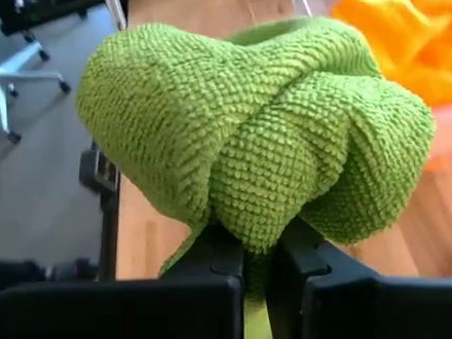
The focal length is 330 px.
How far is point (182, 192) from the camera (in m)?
0.08
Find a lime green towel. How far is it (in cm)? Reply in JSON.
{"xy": [249, 144], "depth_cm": 7.8}
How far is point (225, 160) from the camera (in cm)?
7.9
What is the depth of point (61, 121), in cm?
178.9
